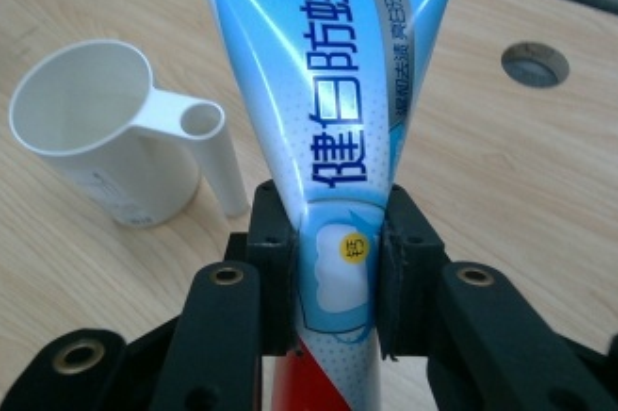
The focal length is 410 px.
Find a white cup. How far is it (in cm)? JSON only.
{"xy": [127, 134], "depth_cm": 19.4}
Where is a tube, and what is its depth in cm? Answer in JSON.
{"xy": [328, 21], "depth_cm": 8.3}
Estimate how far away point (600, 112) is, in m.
0.290
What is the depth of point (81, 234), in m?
0.276
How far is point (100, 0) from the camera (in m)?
0.398
